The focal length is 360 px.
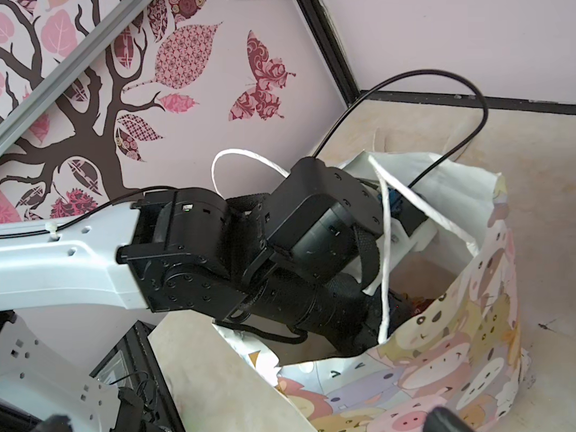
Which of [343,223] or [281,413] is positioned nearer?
[343,223]

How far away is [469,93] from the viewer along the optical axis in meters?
0.718

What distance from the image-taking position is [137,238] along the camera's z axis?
0.805 ft

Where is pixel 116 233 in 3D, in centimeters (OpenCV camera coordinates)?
(-12.5, 1.2, 24.7)

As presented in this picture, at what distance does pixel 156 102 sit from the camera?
0.692m

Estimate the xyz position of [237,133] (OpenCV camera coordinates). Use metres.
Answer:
(-0.119, -0.175, 0.810)

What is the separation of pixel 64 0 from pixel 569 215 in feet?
2.578

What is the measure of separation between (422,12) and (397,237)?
50.8 centimetres

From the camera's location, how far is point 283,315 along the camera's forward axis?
0.283m

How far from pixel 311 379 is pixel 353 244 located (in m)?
0.085

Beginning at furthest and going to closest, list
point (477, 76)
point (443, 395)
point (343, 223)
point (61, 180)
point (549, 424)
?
point (477, 76) > point (61, 180) > point (549, 424) > point (443, 395) > point (343, 223)

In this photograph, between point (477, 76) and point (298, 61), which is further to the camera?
point (298, 61)

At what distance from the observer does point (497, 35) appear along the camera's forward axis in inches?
24.02

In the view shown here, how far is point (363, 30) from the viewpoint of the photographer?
78.9cm

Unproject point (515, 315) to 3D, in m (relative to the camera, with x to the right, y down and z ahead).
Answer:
(0.180, 0.075, 0.310)

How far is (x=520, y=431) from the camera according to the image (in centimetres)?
37.0

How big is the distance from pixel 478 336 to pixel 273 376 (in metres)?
0.151

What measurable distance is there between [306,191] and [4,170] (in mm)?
616

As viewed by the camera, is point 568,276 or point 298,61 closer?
point 568,276

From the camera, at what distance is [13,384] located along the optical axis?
1.047 ft

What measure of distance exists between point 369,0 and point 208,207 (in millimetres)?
633

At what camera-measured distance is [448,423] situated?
8.9cm

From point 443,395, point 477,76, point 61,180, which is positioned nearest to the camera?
point 443,395
